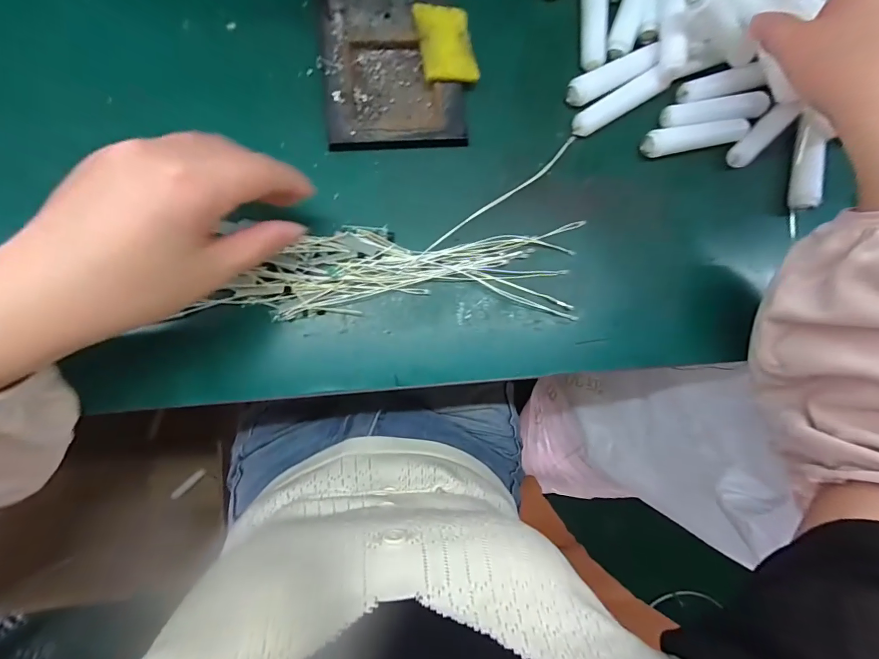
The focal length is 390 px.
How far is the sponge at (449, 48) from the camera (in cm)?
29.3
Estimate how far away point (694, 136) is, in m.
0.311
